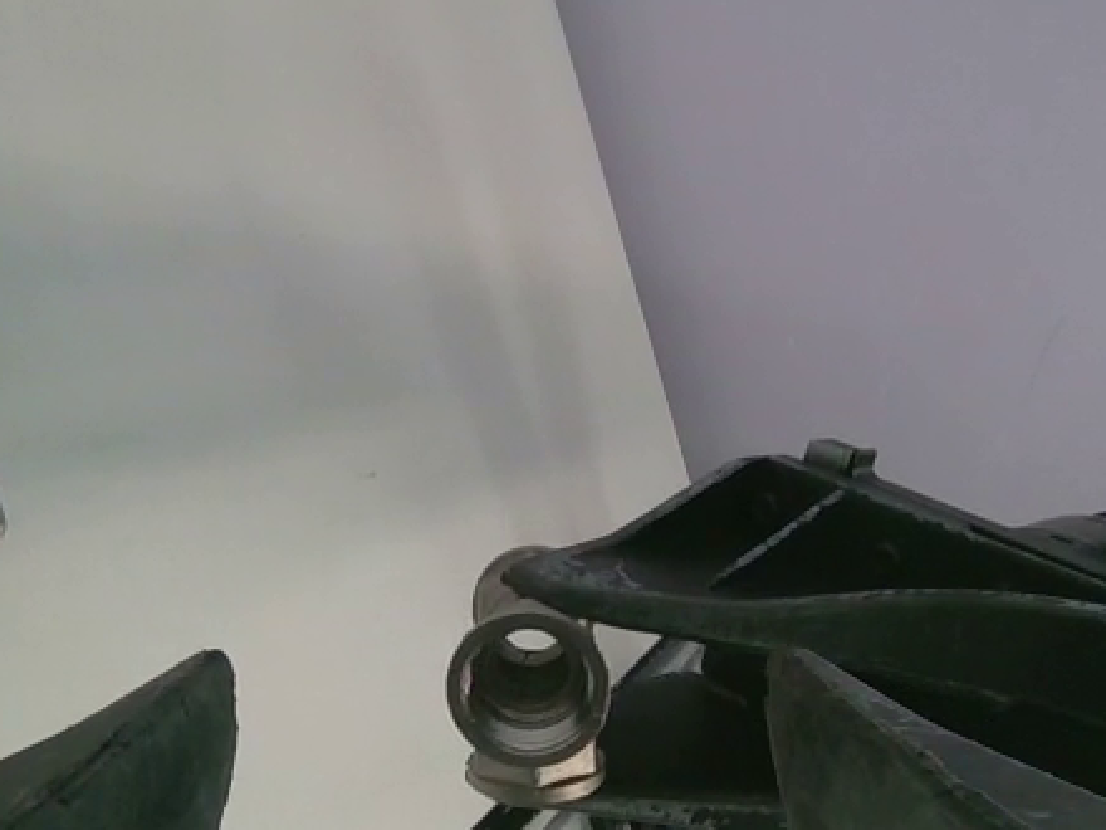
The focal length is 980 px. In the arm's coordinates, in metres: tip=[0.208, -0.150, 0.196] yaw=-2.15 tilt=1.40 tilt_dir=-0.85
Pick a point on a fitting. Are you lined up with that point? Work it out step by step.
Fitting: pixel (531, 680)
Where the gripper would land if it went straight down: (464, 677)
Error right in the image ≈ 0.014 m
Error up in the image ≈ 0.002 m
Image right, in the arm's axes = (cos(yaw), sin(yaw)) = (cos(-2.15), sin(-2.15)) = (-0.547, -0.837)
Image up, in the arm's axes = (-sin(yaw), cos(yaw)) = (0.837, -0.547)
Move = error right * image right + error up * image up = 0.014 * (-0.547, -0.837) + 0.002 * (0.837, -0.547) = (-0.006, -0.013) m
Target = tip + move = (0.208, -0.150) + (-0.006, -0.013) = (0.202, -0.163) m
Distance to move = sqrt((-0.006)^2 + (-0.013)^2) = 0.014 m
Lined up (within 0.02 m)? 0.014 < 0.02, so yes
